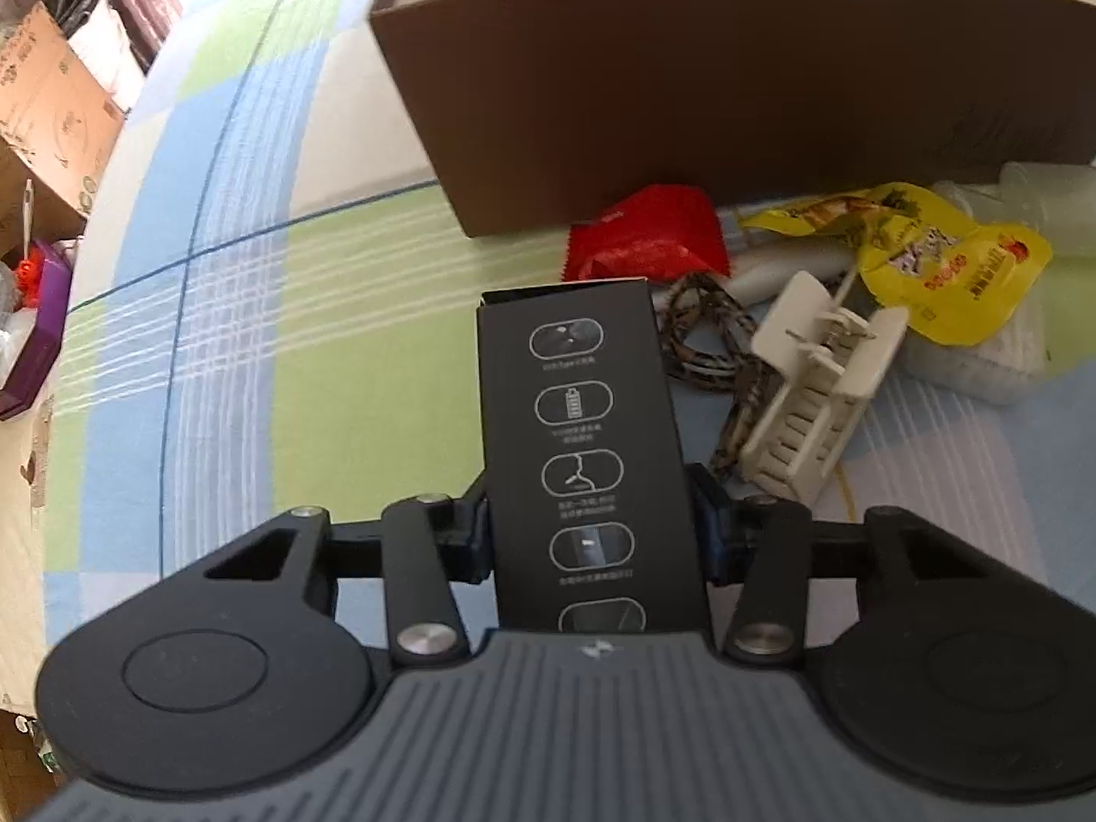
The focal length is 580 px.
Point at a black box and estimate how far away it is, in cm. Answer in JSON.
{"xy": [584, 474], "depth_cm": 11.5}
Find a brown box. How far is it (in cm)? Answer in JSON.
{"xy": [563, 71], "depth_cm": 16.7}
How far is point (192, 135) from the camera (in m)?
0.31
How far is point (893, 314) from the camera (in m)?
0.16
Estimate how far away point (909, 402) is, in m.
0.20
